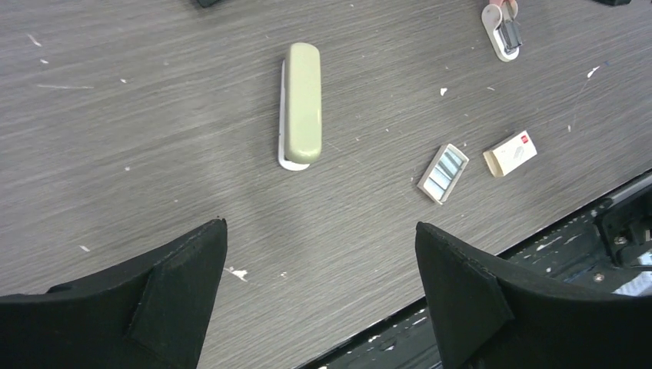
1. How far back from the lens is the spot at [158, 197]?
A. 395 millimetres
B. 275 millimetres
B.
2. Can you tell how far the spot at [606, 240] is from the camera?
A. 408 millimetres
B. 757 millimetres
A.
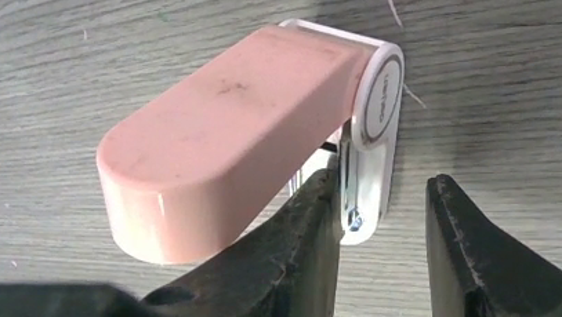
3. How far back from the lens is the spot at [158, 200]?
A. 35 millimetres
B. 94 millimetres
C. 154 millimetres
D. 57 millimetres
B.
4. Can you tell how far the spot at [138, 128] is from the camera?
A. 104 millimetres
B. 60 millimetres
A.
